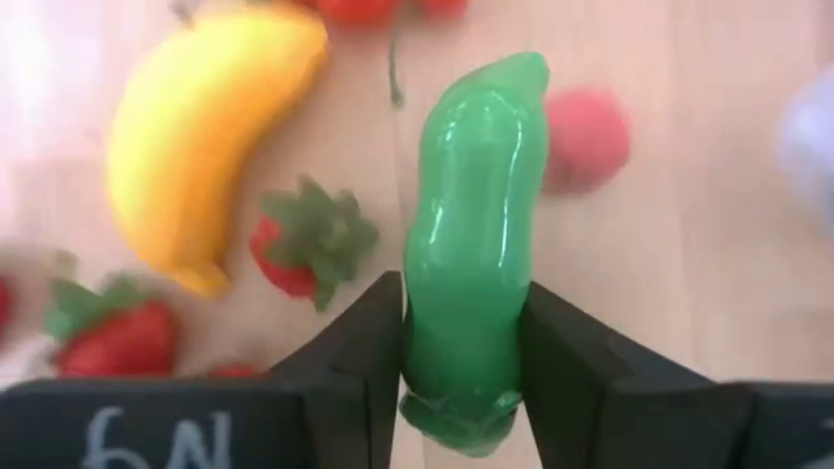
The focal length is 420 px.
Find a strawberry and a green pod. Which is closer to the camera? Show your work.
Strawberry: at (310, 240), depth ≈ 12.2 cm
Green pod: at (485, 130), depth ≈ 8.0 cm
Depths: 8.0 < 12.2
Answer: green pod
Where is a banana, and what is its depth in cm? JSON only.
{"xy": [222, 82], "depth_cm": 12.2}
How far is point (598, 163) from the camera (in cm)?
12.6
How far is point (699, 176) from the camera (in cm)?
14.4
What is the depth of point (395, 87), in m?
0.15
